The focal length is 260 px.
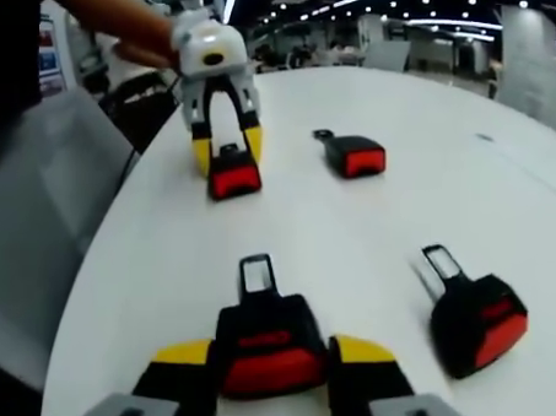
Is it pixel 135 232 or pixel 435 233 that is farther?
pixel 135 232

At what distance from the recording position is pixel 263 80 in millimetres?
1149

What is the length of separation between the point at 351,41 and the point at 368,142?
248.92 inches

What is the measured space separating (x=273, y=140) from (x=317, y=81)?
68.4 cm

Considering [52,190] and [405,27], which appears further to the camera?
[405,27]

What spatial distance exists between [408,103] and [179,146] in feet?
1.739

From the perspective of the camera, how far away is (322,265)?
16.8 centimetres

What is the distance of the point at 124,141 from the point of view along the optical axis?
16.26 inches

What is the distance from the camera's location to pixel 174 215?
0.243 metres

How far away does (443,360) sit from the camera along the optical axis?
0.098 meters

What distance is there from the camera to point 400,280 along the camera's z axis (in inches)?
5.83

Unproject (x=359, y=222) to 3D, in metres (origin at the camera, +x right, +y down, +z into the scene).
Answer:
(0.065, 0.011, 0.200)

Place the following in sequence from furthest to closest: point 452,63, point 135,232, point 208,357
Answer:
point 452,63 → point 135,232 → point 208,357

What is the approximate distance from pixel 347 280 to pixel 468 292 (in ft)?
0.252

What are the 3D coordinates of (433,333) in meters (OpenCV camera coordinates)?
(0.088, 0.067, 0.111)

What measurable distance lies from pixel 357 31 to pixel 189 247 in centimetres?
651.9

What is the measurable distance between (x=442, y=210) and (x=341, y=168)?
0.106 meters

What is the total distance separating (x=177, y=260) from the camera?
0.618ft

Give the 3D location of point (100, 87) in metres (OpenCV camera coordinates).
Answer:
(-1.384, -0.990, 1.527)

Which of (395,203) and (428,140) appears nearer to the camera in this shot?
(395,203)

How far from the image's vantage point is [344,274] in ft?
0.524

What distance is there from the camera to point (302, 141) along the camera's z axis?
36.1cm

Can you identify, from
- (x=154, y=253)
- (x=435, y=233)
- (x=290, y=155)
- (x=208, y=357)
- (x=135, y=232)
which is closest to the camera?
(x=208, y=357)
